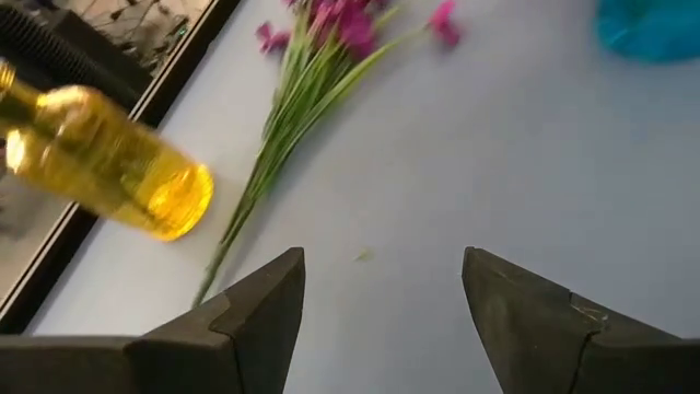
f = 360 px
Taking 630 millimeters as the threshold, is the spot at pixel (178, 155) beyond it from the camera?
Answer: No.
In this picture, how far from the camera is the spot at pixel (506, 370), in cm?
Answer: 8.2 centimeters.
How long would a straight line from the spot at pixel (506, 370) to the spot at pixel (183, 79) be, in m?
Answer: 0.391 meters.
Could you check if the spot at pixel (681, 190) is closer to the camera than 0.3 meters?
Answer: Yes.
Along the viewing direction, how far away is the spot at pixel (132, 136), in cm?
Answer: 22.0 centimeters.
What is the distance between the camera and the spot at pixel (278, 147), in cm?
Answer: 23.7 centimeters.
